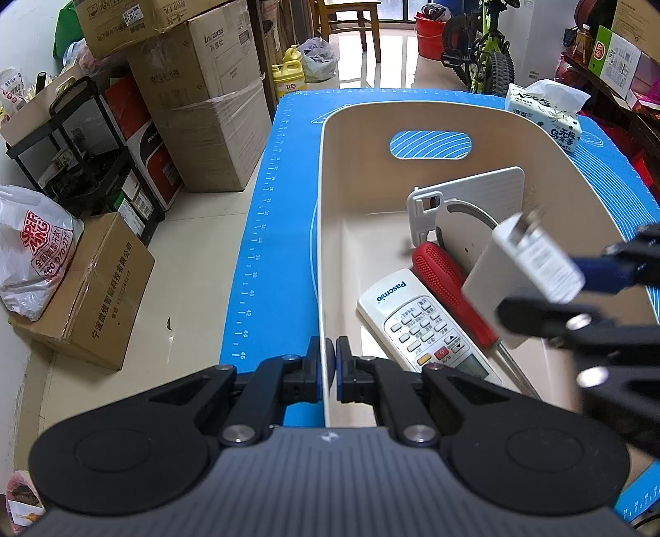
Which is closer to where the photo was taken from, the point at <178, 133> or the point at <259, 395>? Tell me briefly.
The point at <259, 395> is nearer.
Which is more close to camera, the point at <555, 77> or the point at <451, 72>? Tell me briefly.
The point at <555, 77> is closer.
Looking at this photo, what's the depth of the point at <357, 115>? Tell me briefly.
Approximately 231 millimetres.
